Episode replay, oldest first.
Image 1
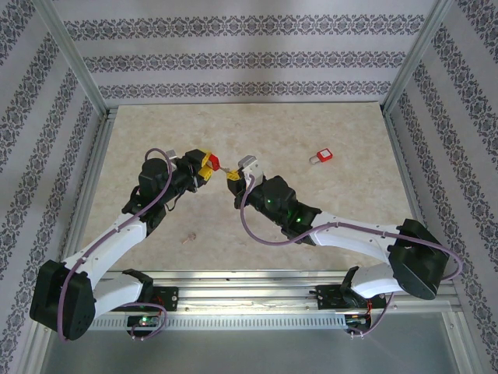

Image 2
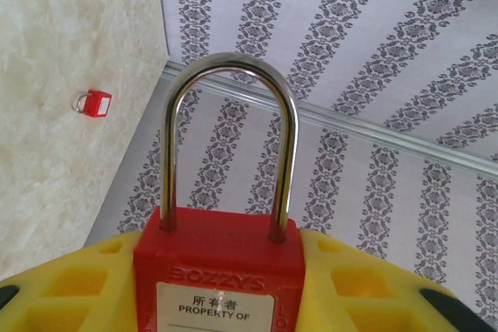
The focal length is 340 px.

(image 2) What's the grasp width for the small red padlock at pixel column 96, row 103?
~4.1 centimeters.
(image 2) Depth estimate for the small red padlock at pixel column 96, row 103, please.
~51.5 centimeters.
